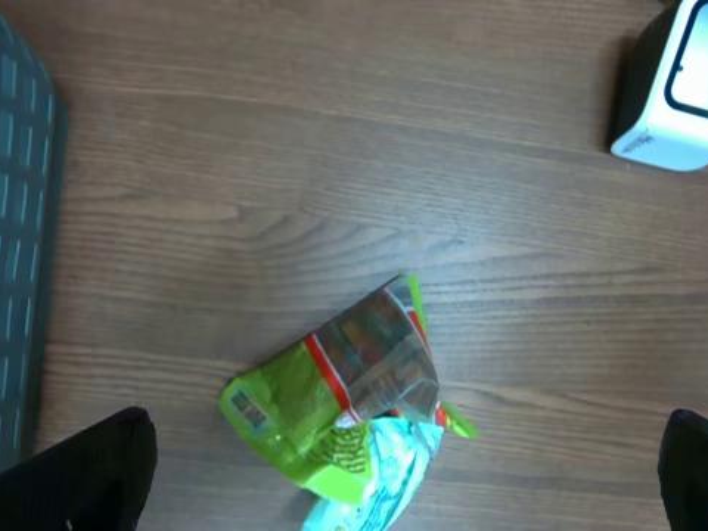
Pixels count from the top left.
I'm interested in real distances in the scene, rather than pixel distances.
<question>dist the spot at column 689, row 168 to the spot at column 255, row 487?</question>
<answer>18.1 inches.</answer>
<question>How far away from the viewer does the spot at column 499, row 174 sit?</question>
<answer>16.1 inches.</answer>
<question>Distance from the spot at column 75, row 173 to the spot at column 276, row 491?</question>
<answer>11.6 inches.</answer>
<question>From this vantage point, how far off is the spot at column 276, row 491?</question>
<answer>15.1 inches.</answer>
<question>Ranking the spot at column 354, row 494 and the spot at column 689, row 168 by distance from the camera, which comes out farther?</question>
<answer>The spot at column 689, row 168.</answer>
